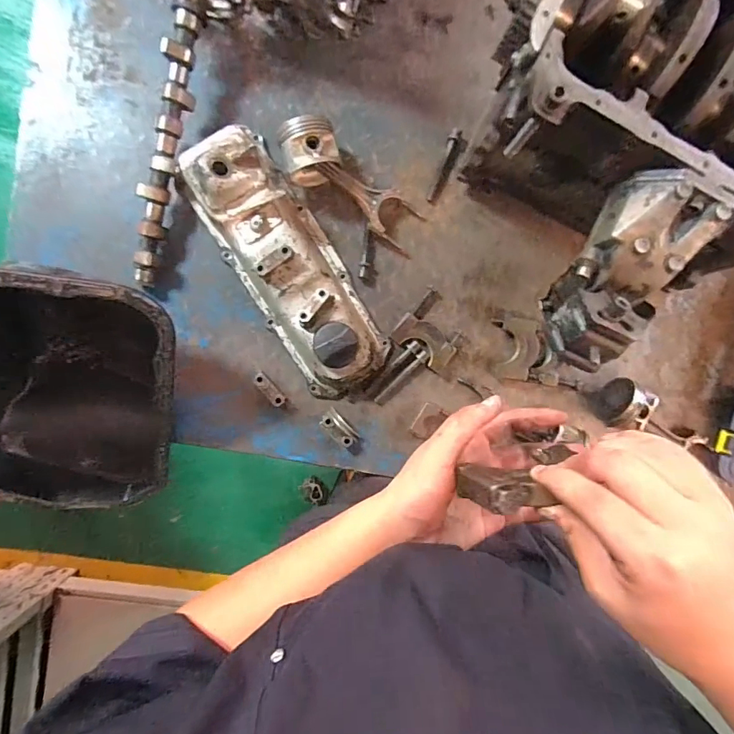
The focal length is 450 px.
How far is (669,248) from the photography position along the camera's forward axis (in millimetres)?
453

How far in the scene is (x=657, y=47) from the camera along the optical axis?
45.4 centimetres

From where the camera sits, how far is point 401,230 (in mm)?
710

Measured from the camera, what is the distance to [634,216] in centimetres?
44.5

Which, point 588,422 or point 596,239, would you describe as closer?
point 596,239

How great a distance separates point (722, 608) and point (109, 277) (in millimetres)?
816

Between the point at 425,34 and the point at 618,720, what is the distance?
32.76 inches

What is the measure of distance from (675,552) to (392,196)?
0.58 meters

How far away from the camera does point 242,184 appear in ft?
2.01

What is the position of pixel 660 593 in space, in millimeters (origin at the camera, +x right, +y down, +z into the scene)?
(152, 118, 229)

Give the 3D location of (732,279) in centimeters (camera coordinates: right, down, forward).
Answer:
(58.2, -13.8, 72.7)

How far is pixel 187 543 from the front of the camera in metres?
1.45

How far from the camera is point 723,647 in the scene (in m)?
0.23

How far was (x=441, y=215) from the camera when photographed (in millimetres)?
703

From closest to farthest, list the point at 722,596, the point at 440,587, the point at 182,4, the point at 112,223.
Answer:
the point at 722,596 → the point at 440,587 → the point at 182,4 → the point at 112,223

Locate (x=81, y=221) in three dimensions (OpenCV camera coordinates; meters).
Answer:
(-0.433, -0.219, 0.689)

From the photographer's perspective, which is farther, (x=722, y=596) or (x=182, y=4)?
(x=182, y=4)

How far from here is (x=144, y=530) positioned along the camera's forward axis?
142.5cm

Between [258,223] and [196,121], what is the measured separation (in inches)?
7.63

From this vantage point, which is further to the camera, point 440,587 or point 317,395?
point 317,395

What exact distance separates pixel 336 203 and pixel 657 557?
61.1 centimetres

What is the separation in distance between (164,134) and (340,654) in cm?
66.6

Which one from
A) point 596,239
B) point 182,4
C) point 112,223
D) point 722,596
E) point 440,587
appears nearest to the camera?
point 722,596
